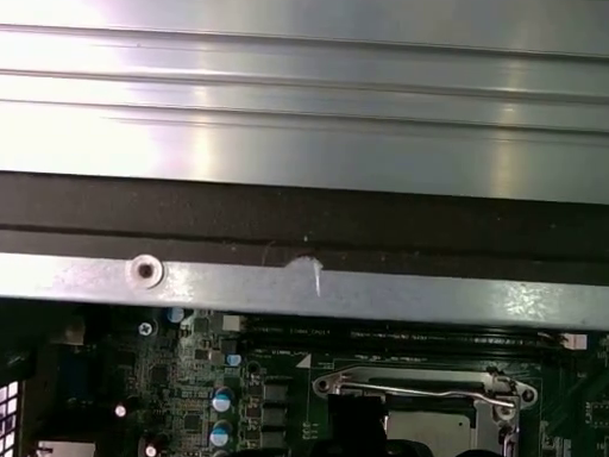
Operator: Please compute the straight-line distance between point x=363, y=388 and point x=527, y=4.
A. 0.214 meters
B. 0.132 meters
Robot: A
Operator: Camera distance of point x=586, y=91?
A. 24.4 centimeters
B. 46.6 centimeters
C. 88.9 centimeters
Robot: A
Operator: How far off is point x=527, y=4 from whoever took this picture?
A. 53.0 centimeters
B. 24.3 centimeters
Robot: B
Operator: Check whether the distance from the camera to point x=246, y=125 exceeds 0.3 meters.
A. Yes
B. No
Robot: B
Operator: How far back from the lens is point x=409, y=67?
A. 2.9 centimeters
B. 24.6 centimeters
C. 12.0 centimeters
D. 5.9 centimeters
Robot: B
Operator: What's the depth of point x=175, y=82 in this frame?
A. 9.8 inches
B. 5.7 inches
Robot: A
